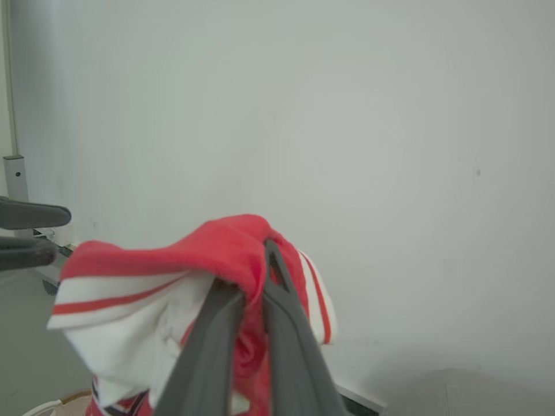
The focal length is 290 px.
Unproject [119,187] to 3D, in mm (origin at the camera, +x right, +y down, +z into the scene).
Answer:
(-455, -60, 777)

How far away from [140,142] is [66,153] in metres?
0.336

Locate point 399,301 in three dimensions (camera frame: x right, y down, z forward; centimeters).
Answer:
(23.5, 18.3, 54.7)

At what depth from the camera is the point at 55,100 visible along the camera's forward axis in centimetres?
80.6

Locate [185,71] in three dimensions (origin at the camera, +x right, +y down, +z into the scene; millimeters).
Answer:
(-200, -296, 615)

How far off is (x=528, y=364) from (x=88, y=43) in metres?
1.191

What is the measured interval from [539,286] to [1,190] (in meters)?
1.156

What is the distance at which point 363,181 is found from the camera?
52.4cm

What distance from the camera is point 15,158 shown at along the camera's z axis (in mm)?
661

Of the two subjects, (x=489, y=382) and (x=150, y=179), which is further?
(x=150, y=179)

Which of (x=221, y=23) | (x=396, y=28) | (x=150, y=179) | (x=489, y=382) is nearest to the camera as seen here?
(x=489, y=382)

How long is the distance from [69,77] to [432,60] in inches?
34.96

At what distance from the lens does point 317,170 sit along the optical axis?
55.3 cm

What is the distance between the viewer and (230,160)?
0.620 meters

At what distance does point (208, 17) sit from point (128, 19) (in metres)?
0.226

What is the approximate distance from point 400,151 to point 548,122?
19.6cm

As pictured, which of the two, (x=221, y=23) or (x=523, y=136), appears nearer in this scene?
(x=523, y=136)

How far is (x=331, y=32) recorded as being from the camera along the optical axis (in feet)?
1.616

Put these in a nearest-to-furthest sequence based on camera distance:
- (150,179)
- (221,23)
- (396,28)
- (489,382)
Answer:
(489,382)
(396,28)
(221,23)
(150,179)

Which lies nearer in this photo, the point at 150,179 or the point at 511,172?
the point at 511,172

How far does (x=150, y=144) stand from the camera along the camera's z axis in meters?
0.699

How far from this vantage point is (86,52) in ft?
2.344

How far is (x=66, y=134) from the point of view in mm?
818
